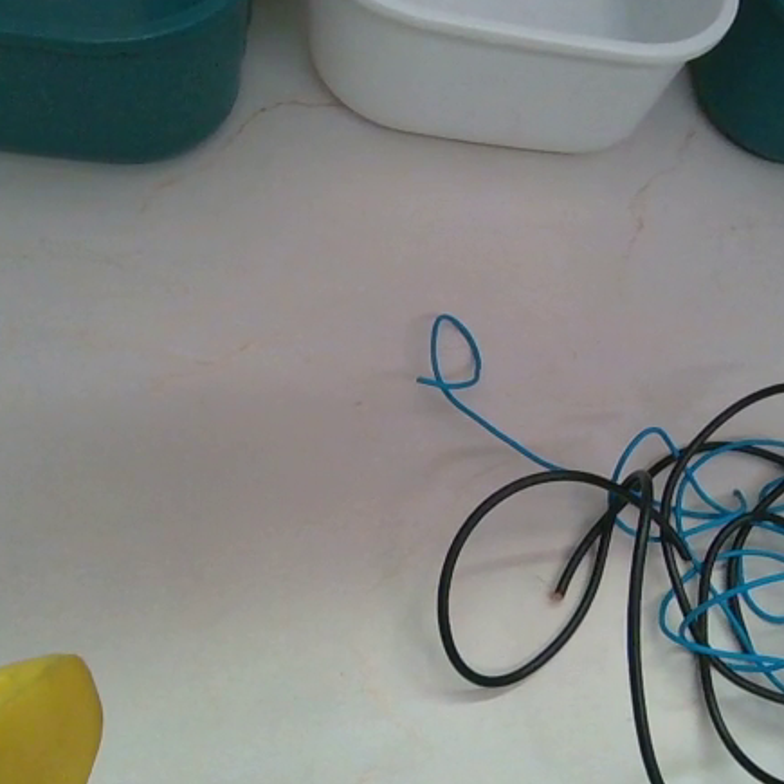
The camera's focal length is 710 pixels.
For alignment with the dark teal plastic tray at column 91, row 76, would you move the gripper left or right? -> Left, no doubt.
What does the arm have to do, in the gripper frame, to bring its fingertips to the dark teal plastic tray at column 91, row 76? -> It's 4.1 inches to the left, 3.0 inches up and 6.2 inches forward.
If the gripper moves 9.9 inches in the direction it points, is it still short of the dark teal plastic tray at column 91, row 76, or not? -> no
